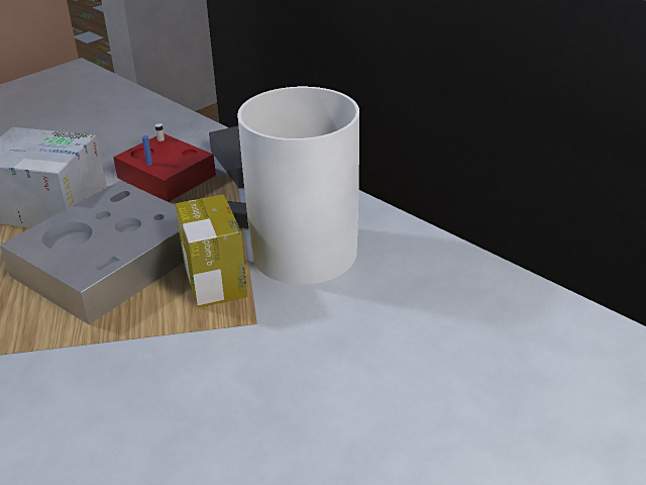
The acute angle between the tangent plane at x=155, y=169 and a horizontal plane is 1°.
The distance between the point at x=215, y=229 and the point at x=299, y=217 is 72 millimetres.
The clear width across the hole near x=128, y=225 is 25 millimetres.
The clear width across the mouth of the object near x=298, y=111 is 99 millimetres.
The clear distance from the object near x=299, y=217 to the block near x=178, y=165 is 123 millimetres.
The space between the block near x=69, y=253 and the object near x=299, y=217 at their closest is 46 millimetres.
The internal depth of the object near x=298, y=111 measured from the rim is 145 millimetres.
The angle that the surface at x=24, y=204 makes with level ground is 90°.
